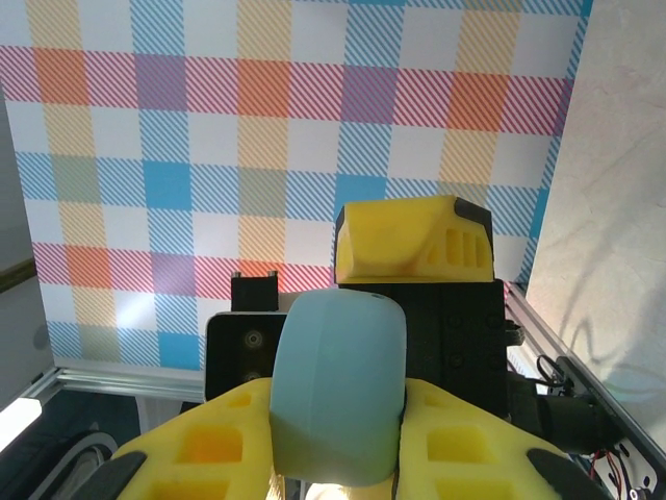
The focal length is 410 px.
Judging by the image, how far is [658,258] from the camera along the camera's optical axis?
401 mm

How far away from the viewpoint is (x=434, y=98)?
0.660 meters

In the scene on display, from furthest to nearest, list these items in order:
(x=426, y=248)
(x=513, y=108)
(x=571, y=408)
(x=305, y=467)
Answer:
1. (x=513, y=108)
2. (x=571, y=408)
3. (x=426, y=248)
4. (x=305, y=467)

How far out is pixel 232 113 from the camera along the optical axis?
0.690m

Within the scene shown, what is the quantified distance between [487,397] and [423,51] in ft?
2.019

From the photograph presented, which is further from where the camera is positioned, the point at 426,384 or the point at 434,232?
the point at 434,232

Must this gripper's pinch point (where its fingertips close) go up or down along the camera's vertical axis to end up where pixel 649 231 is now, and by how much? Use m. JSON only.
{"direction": "up", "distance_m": 0.055}

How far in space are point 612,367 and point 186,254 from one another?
0.685 meters

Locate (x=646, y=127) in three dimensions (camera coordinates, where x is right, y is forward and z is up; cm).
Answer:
(33.9, 43.0, 13.2)

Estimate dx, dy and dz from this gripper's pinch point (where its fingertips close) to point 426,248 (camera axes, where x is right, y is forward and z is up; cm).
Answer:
(2.4, 1.6, 3.6)

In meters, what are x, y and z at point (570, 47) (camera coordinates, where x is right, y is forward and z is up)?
(0.374, 0.623, 0.314)

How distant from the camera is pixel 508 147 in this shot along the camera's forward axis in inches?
26.63

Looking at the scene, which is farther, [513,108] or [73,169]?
[73,169]

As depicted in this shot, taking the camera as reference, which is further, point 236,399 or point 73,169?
point 73,169

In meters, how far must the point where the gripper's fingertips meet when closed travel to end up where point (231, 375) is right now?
0.094

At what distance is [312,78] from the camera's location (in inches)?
26.14

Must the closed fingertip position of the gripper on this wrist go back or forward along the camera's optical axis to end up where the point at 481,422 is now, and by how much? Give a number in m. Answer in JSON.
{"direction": "back", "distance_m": 0.022}

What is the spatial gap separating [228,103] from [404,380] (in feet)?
2.259

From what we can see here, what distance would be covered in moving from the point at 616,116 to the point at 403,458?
56.5cm

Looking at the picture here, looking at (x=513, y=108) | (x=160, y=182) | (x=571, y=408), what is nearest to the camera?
(x=571, y=408)

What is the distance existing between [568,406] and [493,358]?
0.387 m

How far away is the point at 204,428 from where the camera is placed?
0.071m

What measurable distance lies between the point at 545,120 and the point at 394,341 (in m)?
0.708

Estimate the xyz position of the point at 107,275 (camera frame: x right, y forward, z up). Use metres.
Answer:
(-0.439, 0.810, -0.048)

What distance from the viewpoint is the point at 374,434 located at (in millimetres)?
75

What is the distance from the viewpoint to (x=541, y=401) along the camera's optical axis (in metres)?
0.460

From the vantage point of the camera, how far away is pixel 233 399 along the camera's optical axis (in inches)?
3.23
